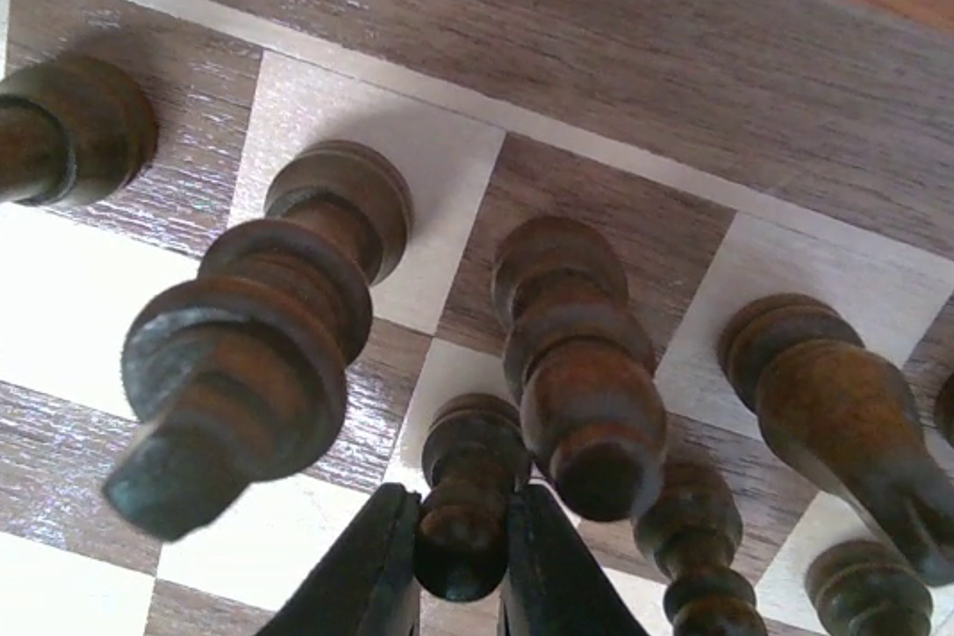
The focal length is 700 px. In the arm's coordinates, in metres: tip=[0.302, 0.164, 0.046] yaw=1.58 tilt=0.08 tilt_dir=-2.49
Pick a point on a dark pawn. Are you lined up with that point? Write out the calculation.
Dark pawn: at (477, 460)
Where the gripper would land: (467, 523)
Gap right in the image ≈ 0.001 m
Gap up in the image ≈ 0.011 m
Image right, in the arm's axes = (cos(yaw), sin(yaw)) = (cos(1.58), sin(1.58)) = (-0.009, 1.000)
Image up, in the arm's axes = (-sin(yaw), cos(yaw)) = (-1.000, -0.009)
Move = gap right * image right + gap up * image up = 0.001 * (-0.009, 1.000) + 0.011 * (-1.000, -0.009) = (-0.011, 0.001) m
New position = tip + move = (0.302, 0.164) + (-0.011, 0.001) = (0.291, 0.165) m
Length of the move = sqrt((-0.011)^2 + 0.001^2) = 0.011 m
Lined up (within 0.02 m)? 0.011 < 0.02, so yes
